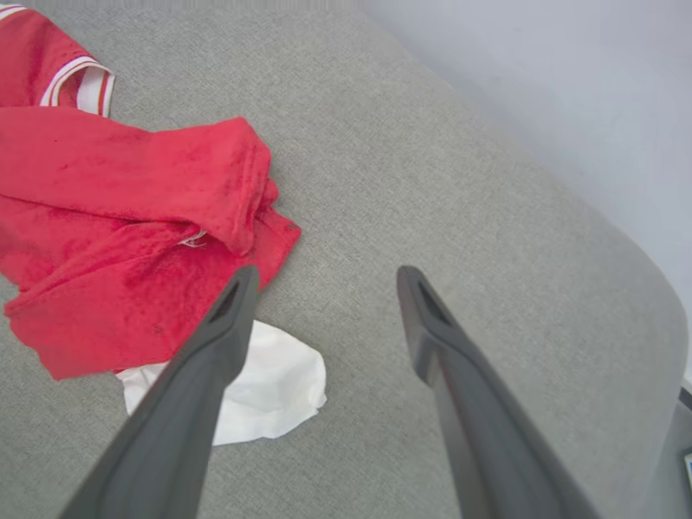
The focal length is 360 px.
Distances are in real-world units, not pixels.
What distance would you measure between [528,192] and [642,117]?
0.706ft

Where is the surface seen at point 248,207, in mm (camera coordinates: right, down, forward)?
(-64, -34, 224)

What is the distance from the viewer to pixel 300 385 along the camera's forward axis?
0.747ft

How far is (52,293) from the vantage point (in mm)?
191

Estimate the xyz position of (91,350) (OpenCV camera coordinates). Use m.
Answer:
(-0.157, 0.056, 0.203)

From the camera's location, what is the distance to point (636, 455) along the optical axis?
1.025 feet

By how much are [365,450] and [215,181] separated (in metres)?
0.210

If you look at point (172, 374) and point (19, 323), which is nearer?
point (172, 374)

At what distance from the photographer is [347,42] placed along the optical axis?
331mm

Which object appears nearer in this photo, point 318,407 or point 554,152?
point 318,407

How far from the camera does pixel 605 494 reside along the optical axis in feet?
0.960

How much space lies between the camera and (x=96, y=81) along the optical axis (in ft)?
0.824

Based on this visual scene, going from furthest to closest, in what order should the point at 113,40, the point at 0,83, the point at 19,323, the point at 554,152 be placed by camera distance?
the point at 554,152 → the point at 113,40 → the point at 0,83 → the point at 19,323

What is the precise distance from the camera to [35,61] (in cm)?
23.4

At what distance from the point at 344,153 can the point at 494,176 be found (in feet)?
0.485

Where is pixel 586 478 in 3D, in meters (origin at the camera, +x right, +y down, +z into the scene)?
(0.196, 0.179, 0.290)

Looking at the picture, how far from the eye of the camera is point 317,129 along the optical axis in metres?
0.292

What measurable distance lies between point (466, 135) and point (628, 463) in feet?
1.065

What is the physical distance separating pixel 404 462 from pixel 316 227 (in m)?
0.183

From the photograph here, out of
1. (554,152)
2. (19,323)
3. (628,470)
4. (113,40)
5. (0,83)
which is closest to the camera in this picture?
(19,323)

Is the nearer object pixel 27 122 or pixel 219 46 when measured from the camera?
pixel 27 122

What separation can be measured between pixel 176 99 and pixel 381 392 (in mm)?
275

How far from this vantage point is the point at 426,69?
358mm
